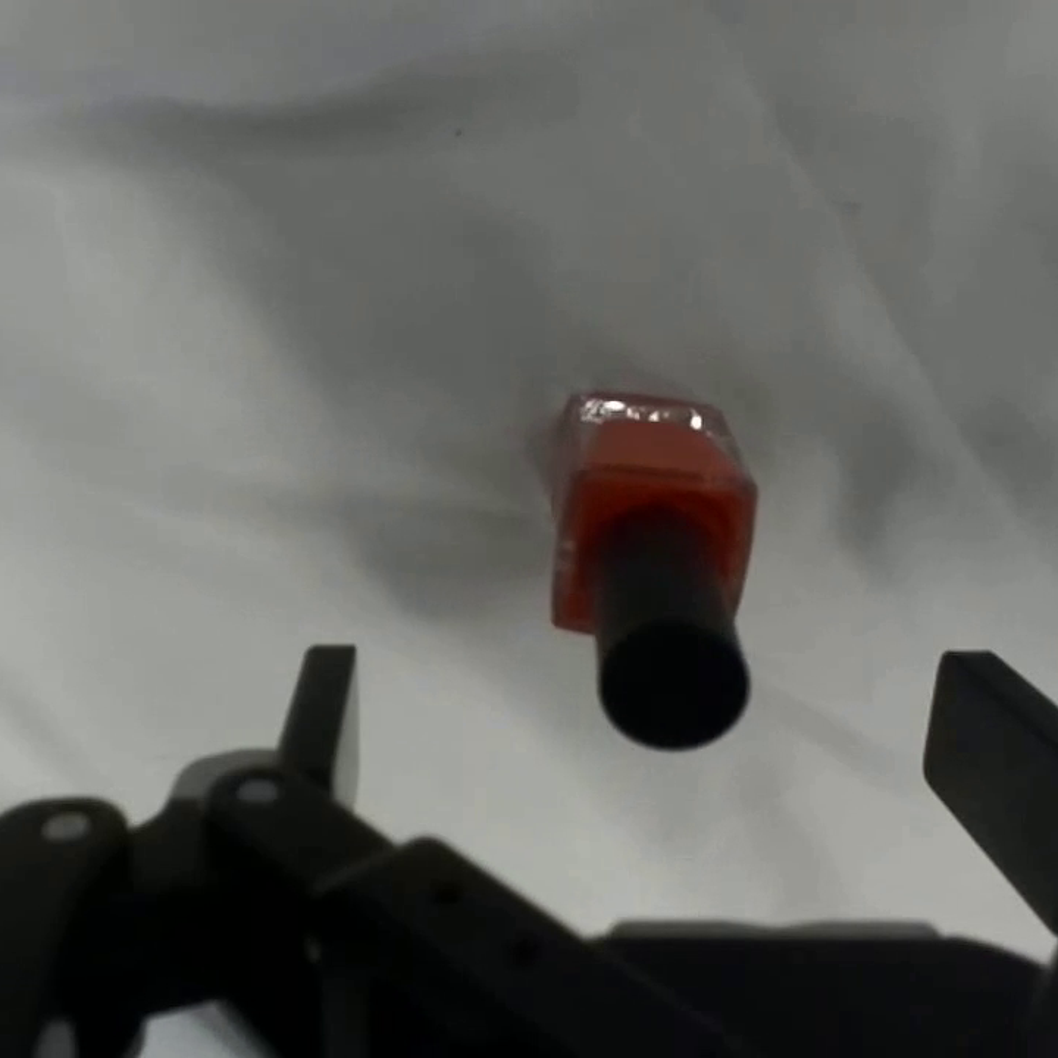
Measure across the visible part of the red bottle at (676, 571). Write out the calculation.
Physical size ≈ 2.7 cm
Edges: (555, 567), (744, 574)
Size in the image = √((744 − 555)² + (574 − 567)²) = 189 px
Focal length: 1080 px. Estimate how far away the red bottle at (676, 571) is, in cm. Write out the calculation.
Depth = focal length × physical size / size in the image = 1080 × 2.7 / 189 = 15.4 cm
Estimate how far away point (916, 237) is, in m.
0.175
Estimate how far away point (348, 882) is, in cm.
9.3
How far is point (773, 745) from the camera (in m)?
0.213
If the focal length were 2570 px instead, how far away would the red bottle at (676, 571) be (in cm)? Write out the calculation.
Depth = focal length × physical size / size in the image = 2570 × 2.7 / 189 = 36.7 cm
